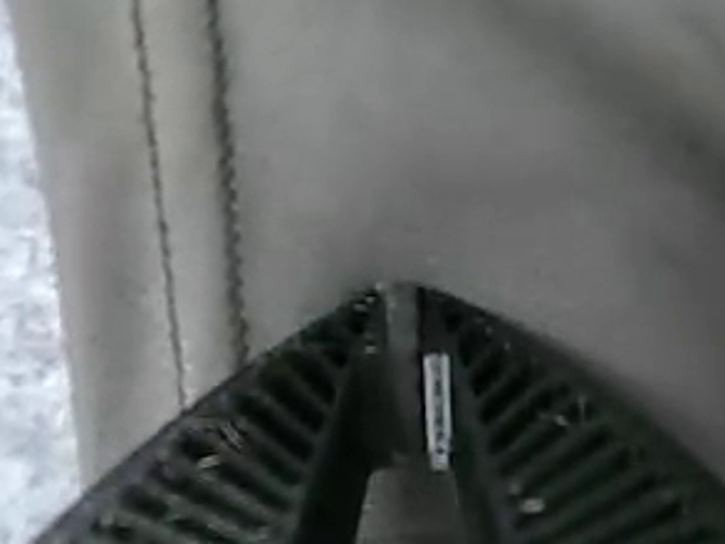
Prompt: The spot at pixel <387, 114> is how far from the camera?
Response: That's 121 millimetres.

Prompt: Give me the depth of the spot at pixel <441, 176>.
Response: About 122 millimetres from the camera.

Prompt: Give me the range from the camera to the spot at pixel <25, 147>.
Response: Its depth is about 128 millimetres.

Prompt: Estimate the camera's range to the spot at pixel <95, 6>.
Response: Roughly 119 millimetres from the viewpoint.

Prompt: Determine whether the spot at pixel <191, 466> is positioned at a distance of less than 65 millimetres from the camera. Answer yes or no.
Response: No

Prompt: does the spot at pixel <315, 478> exceed 50 millimetres in distance from the camera
Answer yes or no.
Response: Yes

Prompt: How far away does the spot at pixel <644, 498> sit from the point where this was shot?
Response: Maybe 94 millimetres.

